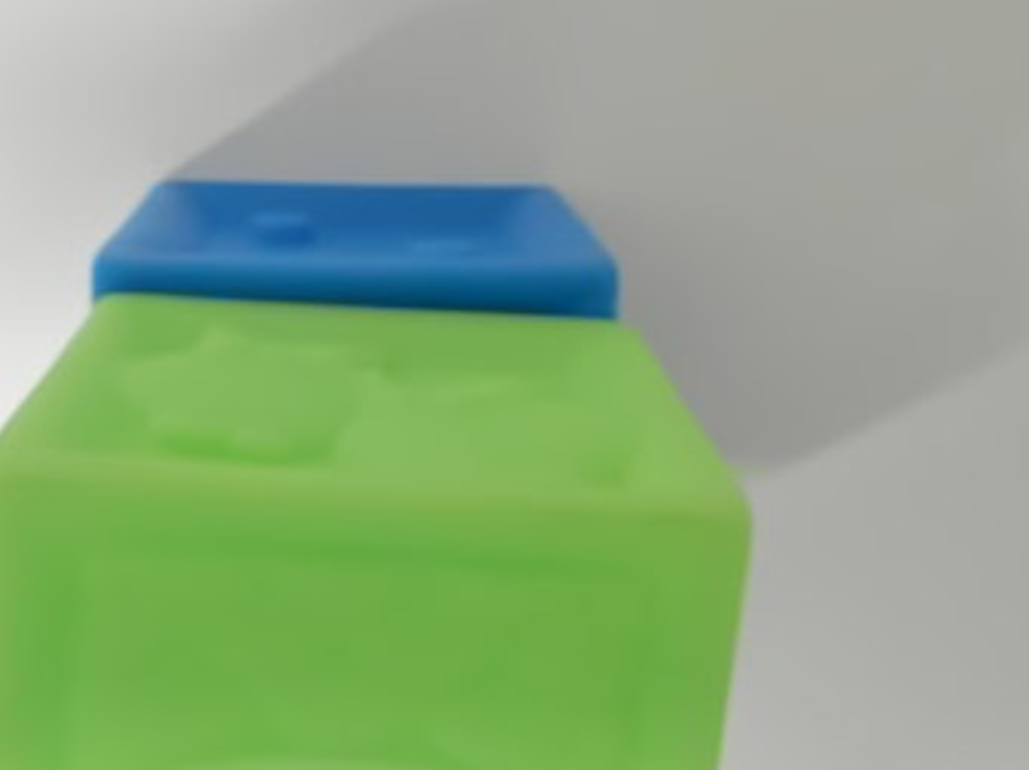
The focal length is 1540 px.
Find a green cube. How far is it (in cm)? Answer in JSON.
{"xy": [360, 595], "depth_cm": 10.7}
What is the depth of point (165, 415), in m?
0.117
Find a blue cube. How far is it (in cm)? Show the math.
Position in the image: (491, 251)
Edge pixels: (121, 233), (608, 254)
Span in the image = √((608 − 121)² + (254 − 233)²) = 487 px
True span ≈ 5.2 cm
Depth = focal length × true span / span in the image = 1540 × 5.2 / 487 = 16.4 cm
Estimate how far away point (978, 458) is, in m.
0.214
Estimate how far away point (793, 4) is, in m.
0.196
